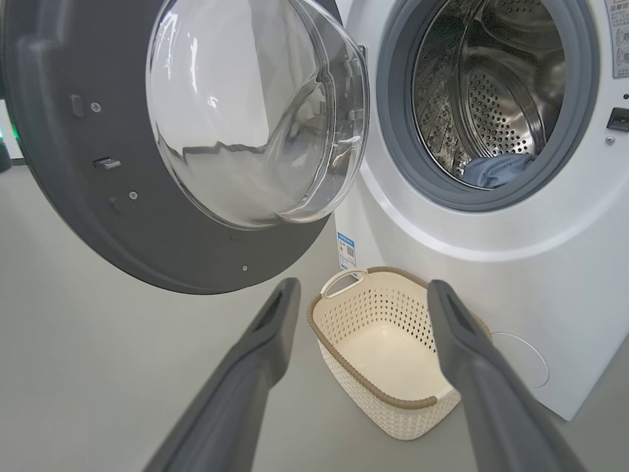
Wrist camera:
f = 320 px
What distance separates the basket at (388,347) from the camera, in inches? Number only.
24.2

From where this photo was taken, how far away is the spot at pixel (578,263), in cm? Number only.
33.6

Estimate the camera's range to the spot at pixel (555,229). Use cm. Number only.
35.5

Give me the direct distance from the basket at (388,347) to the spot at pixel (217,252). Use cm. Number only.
41.0

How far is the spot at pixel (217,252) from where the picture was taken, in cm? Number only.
35.4

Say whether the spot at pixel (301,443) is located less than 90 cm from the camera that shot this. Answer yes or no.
Yes

